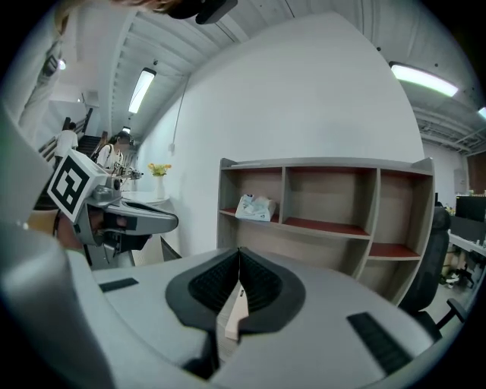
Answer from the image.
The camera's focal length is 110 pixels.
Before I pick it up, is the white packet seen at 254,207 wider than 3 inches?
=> Yes.
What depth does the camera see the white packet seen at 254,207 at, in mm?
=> 454 millimetres.
